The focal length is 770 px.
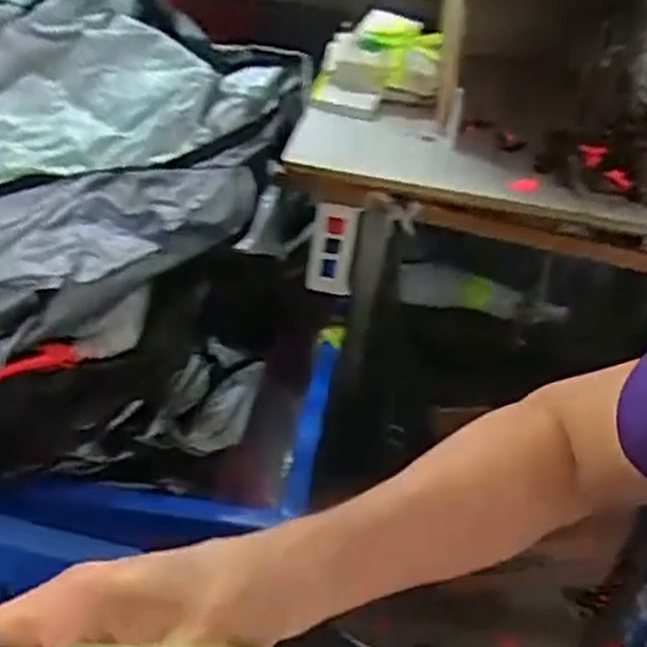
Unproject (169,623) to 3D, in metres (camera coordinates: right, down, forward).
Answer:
(-0.053, 0.102, 0.259)

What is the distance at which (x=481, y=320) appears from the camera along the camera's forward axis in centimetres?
118.2

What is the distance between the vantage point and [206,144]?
519mm

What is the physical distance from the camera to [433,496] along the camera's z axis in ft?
1.124

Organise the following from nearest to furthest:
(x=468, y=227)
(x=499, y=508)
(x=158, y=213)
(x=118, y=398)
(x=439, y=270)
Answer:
(x=499, y=508) < (x=158, y=213) < (x=118, y=398) < (x=468, y=227) < (x=439, y=270)

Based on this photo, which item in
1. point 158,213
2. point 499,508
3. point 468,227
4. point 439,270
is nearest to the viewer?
point 499,508

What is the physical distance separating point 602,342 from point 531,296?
0.146m

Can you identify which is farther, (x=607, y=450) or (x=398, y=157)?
(x=398, y=157)

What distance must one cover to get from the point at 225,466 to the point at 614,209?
500mm

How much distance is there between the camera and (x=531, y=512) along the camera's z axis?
0.369 metres

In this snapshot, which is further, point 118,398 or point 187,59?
point 118,398

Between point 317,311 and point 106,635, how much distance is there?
75.2 cm

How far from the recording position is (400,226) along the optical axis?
82.3cm

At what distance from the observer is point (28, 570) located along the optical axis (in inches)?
23.33

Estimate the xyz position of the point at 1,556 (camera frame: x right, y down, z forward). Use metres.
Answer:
(-0.251, 0.181, 0.589)

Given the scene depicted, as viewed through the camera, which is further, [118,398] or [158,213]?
[118,398]

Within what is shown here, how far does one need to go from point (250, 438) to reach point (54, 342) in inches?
12.28

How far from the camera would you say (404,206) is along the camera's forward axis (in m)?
0.787

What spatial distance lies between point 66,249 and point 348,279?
0.371 meters

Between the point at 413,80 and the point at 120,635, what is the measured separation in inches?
27.12

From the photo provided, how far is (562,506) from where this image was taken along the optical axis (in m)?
0.377

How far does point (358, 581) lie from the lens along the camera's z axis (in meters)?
0.327

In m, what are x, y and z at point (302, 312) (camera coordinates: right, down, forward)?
(-0.027, -0.014, 0.986)
